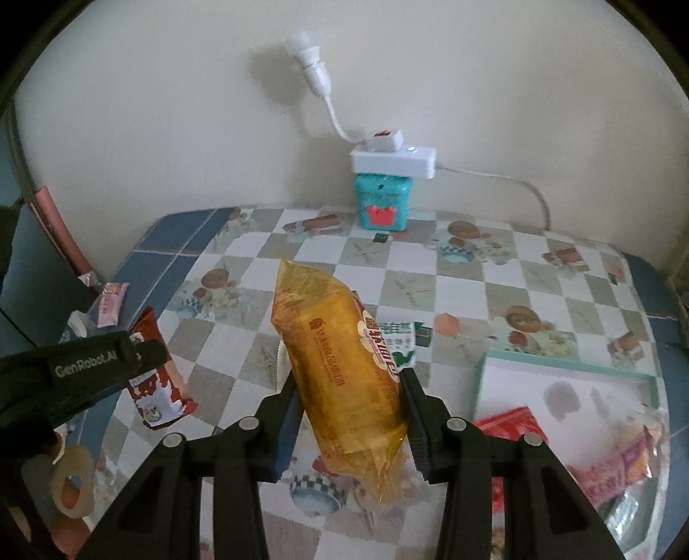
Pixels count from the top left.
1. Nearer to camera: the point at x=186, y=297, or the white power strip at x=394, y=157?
Depth-wise, of the point at x=186, y=297 and the white power strip at x=394, y=157, the nearer is the white power strip at x=394, y=157.
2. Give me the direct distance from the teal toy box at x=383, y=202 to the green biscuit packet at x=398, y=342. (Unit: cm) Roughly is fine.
A string stretched from the teal toy box at x=383, y=202 to the green biscuit packet at x=398, y=342 would measure 20 cm.
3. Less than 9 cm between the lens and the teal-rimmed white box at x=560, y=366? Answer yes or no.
No.
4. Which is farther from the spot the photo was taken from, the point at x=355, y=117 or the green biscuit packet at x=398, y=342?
Of the point at x=355, y=117 and the green biscuit packet at x=398, y=342, the one farther from the camera is the point at x=355, y=117.
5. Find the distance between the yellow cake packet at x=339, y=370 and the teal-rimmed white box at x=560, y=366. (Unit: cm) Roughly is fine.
The 3D distance between the yellow cake packet at x=339, y=370 and the teal-rimmed white box at x=560, y=366 comes to 26 cm.
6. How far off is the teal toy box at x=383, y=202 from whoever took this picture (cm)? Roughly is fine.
The distance from the camera to the teal toy box at x=383, y=202 is 35 cm.
